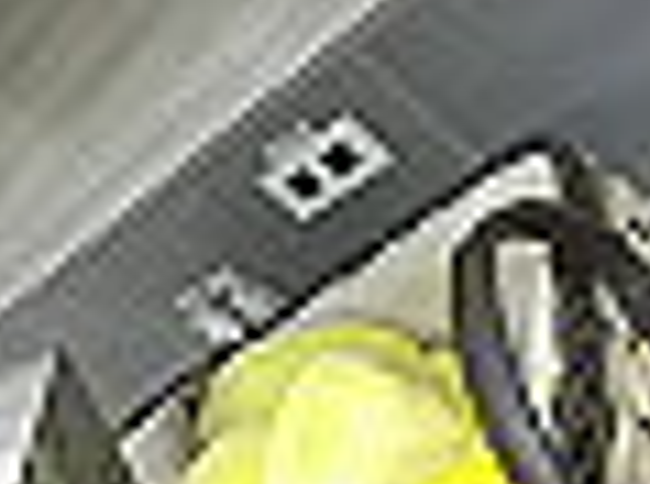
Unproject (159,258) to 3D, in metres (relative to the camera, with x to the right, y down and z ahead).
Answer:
(-0.099, 0.010, 0.569)

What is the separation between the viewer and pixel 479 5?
0.416 m

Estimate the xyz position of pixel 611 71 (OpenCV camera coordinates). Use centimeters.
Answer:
(11.8, -7.0, 41.6)

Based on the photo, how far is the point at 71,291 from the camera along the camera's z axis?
25.02 inches

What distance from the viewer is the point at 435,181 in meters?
0.468

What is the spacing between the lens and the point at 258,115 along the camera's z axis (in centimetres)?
47.5

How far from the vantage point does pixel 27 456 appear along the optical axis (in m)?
0.331

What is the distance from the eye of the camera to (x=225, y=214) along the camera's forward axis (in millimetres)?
524

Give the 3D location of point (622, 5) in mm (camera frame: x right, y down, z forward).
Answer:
(117, -93, 398)

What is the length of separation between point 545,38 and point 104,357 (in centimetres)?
39.0

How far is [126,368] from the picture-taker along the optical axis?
670mm

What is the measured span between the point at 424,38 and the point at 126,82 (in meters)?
0.190

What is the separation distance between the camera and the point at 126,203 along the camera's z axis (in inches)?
23.79

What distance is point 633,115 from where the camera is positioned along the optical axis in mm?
428

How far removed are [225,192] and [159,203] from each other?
53 millimetres
